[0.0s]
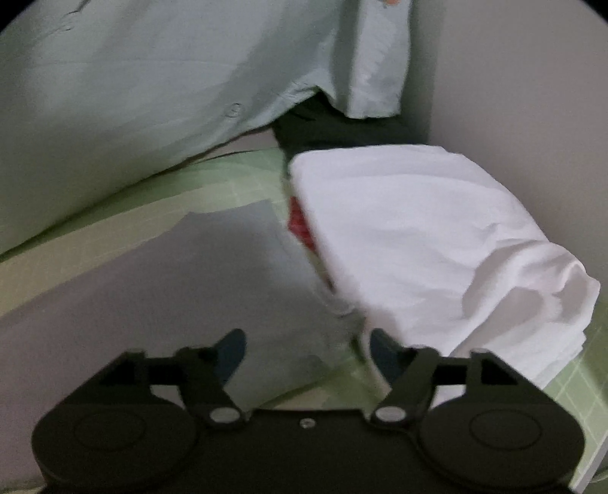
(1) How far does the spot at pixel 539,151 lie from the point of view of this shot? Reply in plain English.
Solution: The spot at pixel 539,151 lies at roughly 26.0 centimeters from the camera.
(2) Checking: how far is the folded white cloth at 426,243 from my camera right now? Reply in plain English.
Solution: From the lens, the folded white cloth at 426,243 is about 23.1 centimeters away.
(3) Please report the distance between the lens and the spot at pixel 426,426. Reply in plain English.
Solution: Measured from the camera, the spot at pixel 426,426 is 4.9 centimeters away.
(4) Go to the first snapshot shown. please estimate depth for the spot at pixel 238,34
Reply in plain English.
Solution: The range from the camera to the spot at pixel 238,34 is 29.9 centimeters.
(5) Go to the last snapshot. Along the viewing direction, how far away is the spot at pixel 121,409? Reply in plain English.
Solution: The estimated depth of the spot at pixel 121,409 from the camera is 5.0 centimeters.
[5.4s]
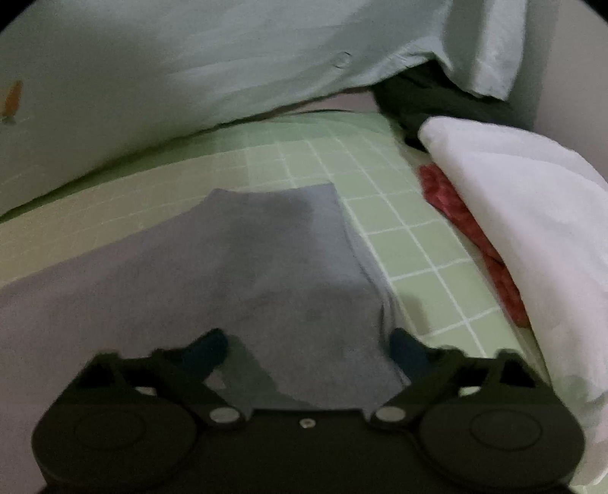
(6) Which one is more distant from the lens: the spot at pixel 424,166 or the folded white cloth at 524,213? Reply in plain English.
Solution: Looking at the spot at pixel 424,166 and the folded white cloth at 524,213, the one further back is the spot at pixel 424,166.
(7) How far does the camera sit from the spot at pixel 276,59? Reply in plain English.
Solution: The estimated depth of the spot at pixel 276,59 from the camera is 28.0 centimeters.
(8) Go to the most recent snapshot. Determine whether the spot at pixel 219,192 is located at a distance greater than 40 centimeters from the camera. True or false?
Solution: false
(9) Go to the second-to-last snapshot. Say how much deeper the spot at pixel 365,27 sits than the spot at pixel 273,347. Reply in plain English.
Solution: The spot at pixel 365,27 sits deeper in the scene than the spot at pixel 273,347, by 8.0 centimeters.
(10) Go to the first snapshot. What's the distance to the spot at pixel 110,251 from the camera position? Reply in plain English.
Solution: The spot at pixel 110,251 appears at a camera distance of 31.5 centimeters.
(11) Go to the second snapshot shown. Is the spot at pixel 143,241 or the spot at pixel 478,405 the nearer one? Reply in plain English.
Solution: Looking at the spot at pixel 143,241 and the spot at pixel 478,405, what sits nearer the lens is the spot at pixel 478,405.
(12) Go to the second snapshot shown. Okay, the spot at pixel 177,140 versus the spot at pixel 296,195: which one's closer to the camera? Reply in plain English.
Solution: In the comparison between the spot at pixel 177,140 and the spot at pixel 296,195, the closer to the camera is the spot at pixel 296,195.
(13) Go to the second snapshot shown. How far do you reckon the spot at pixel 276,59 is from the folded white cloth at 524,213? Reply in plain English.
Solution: A straight line from the spot at pixel 276,59 to the folded white cloth at 524,213 would be 31.6 centimeters long.
